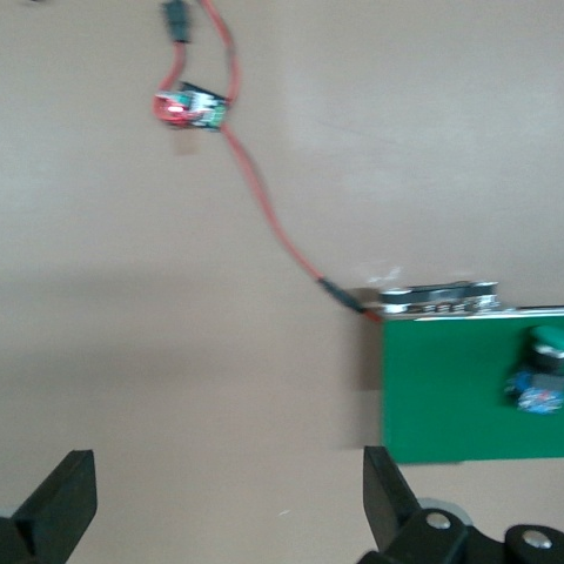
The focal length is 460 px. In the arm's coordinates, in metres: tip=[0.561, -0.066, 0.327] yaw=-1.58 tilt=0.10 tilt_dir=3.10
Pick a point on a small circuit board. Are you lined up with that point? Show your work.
Small circuit board: pixel (190, 108)
Spot straight below the gripper: (252, 287)
Gap right in the picture ≈ -0.057 m
Gap up in the picture ≈ 0.182 m
Picture right, in the arm's axes = (cos(yaw), sin(yaw)) = (cos(-1.58), sin(-1.58)) = (-0.009, -1.000)
Picture up, in the arm's axes = (-sin(yaw), cos(yaw)) = (1.000, -0.009)
Move = gap right × picture right + gap up × picture up = -0.057 × (-0.009, -1.000) + 0.182 × (1.000, -0.009) = (0.183, 0.055) m
Goal = tip + move = (0.561, -0.066) + (0.183, 0.055) = (0.744, -0.011) m
Distance to move = √(0.183² + 0.055²) = 0.191 m
Lined up (within 0.02 m)? 0.191 ≥ 0.02, so no
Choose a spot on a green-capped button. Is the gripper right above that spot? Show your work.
Green-capped button: pixel (542, 369)
Spot straight below the gripper: (252, 287)
Gap right in the picture ≈ 0.280 m
Gap up in the picture ≈ -0.071 m
Picture right, in the arm's axes = (cos(yaw), sin(yaw)) = (cos(-1.58), sin(-1.58)) = (-0.009, -1.000)
Picture up, in the arm's axes = (-sin(yaw), cos(yaw)) = (1.000, -0.009)
Move = gap right × picture right + gap up × picture up = 0.280 × (-0.009, -1.000) + (-0.071) × (1.000, -0.009) = (-0.074, -0.279) m
Goal = tip + move = (0.561, -0.066) + (-0.074, -0.279) = (0.487, -0.345) m
Distance to move = √((-0.074)² + (-0.279)²) = 0.289 m
Lined up (within 0.02 m)? 0.289 ≥ 0.02, so no
